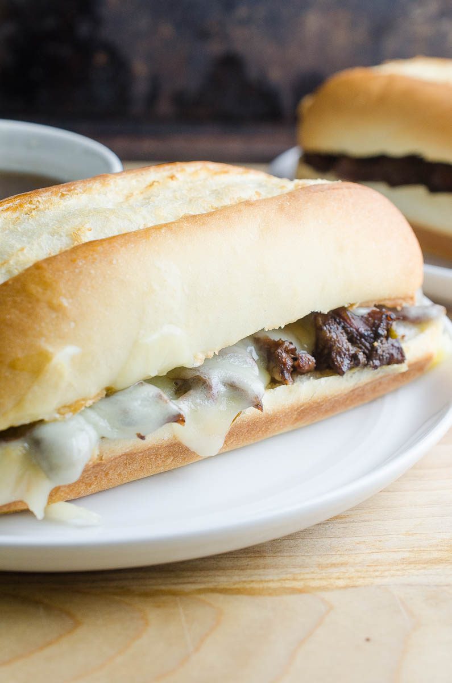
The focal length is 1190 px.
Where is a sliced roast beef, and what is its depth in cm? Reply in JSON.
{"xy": [355, 340], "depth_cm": 46.6}
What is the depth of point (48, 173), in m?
0.522
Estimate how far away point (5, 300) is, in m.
0.389
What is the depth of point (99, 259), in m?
0.402
